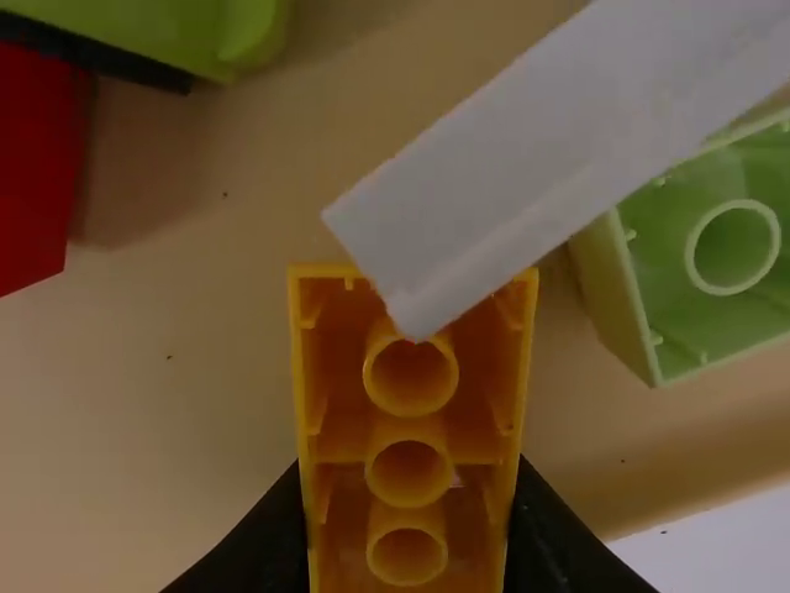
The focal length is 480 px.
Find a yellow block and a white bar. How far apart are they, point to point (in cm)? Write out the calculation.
Yellow block: at (475, 407), depth ≈ 7.8 cm
White bar: at (543, 172), depth ≈ 4.5 cm
Difference across the image ≈ 2.9 cm
Depth difference = 7.8 - 4.5 = 3.3 cm
Total distance = √(difference across the image² + depth difference²) = √(2.9² + 3.3²) = 4.4 cm
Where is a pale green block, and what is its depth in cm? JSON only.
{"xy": [693, 248], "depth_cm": 6.5}
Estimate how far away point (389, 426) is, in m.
0.07
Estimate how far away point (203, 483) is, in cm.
9.8
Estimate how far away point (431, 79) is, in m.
0.08
